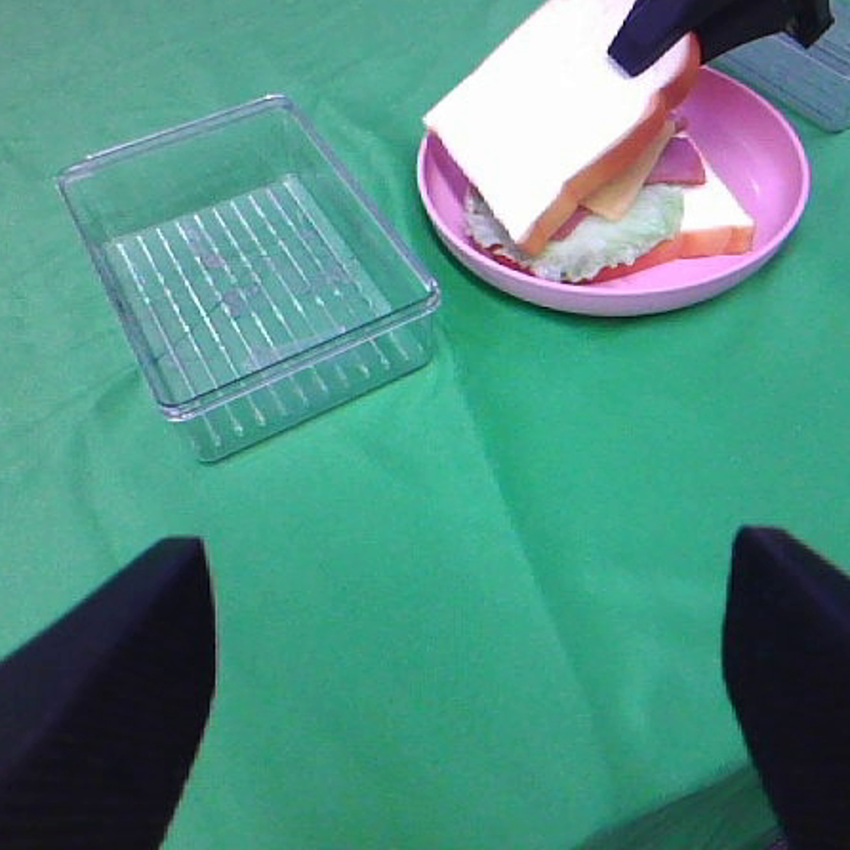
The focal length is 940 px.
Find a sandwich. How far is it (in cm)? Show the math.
Pixel: (593, 187)
Endpoints: (537, 10), (620, 275)
Span in the image = √((620 - 537)² + (275 - 10)²) = 278 px
Actual span ≈ 14.7 cm
Depth = focal length · actual span / span in the image = 940 · 14.7 / 278 = 49.7 cm
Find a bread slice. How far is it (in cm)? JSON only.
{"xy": [547, 121], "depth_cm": 47.2}
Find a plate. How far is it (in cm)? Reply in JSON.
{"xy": [746, 140], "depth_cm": 54.1}
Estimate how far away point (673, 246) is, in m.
0.487
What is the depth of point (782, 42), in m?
0.569
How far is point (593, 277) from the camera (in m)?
0.473
